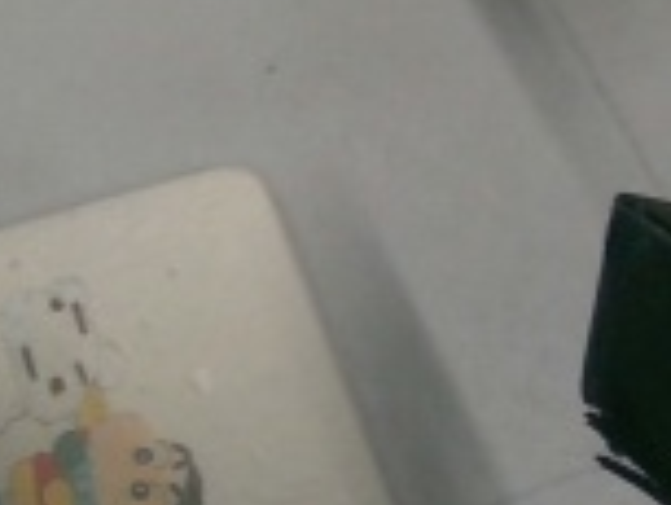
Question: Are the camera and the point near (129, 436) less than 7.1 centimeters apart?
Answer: no

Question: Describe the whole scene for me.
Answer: A pale, flat-looking item with a rounded corner and cartoon drawings on it lies on a plain grey surface at the lower left. A dark object, probably part of the gripper, comes in from the right edge. The rest of the view is mostly bare grey surface with some soft shadows and faint lines.

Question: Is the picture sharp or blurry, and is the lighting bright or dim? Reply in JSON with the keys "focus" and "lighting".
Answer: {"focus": "blurry", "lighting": "dim"}

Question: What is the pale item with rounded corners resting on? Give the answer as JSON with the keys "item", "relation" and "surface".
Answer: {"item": "pale item with rounded corners", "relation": "on", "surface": "grey surface"}

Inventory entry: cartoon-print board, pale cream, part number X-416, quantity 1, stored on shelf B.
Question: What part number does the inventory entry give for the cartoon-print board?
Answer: X-416

